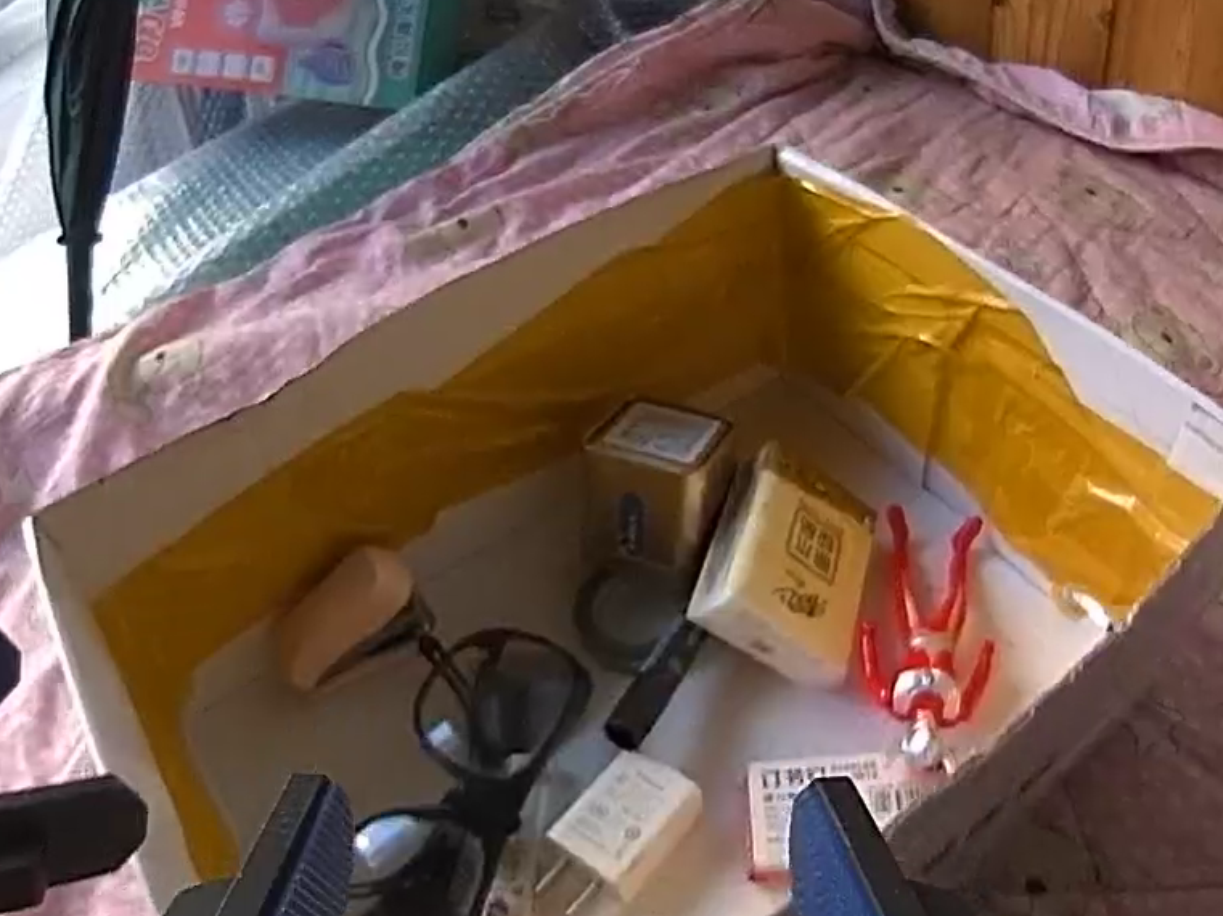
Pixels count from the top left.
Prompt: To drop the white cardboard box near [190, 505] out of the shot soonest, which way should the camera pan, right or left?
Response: Right

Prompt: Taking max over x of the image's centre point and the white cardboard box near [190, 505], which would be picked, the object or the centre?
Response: The centre

